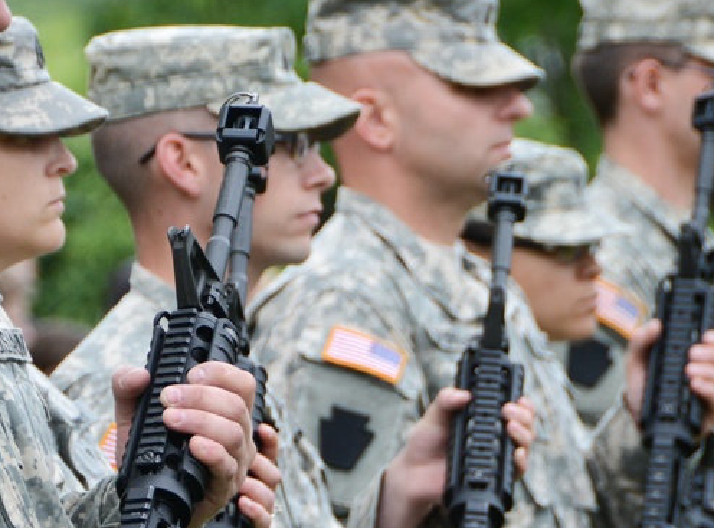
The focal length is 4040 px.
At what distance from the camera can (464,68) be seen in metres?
10.7

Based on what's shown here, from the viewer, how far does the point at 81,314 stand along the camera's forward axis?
3478 centimetres

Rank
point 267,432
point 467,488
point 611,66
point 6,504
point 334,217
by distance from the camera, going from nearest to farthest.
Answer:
1. point 6,504
2. point 267,432
3. point 467,488
4. point 334,217
5. point 611,66

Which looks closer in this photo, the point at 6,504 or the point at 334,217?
the point at 6,504

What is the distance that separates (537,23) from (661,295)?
27791 millimetres

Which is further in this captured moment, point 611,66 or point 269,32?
point 611,66

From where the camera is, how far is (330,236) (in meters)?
10.4

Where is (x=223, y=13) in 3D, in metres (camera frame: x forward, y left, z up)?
(41.19, 1.36, 2.55)

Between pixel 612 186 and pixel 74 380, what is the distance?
493 centimetres

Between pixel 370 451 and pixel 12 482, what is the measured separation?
3.99 m

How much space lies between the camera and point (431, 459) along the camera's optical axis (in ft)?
29.5

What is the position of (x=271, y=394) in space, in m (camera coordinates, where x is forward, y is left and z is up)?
(8.63, 0.18, -0.28)

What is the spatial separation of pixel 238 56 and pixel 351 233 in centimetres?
97

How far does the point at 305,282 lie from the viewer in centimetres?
977

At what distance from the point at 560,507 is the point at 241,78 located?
5.12 feet

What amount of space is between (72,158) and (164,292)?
2.43 feet

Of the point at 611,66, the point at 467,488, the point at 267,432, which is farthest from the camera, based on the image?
the point at 611,66

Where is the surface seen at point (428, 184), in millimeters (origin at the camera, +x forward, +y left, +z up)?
(10563, -186, 207)

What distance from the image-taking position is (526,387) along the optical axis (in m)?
10.5

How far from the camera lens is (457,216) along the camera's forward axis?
10.7 meters

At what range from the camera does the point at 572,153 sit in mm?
12900

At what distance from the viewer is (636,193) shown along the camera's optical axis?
12994 millimetres

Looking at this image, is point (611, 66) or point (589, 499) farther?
point (611, 66)
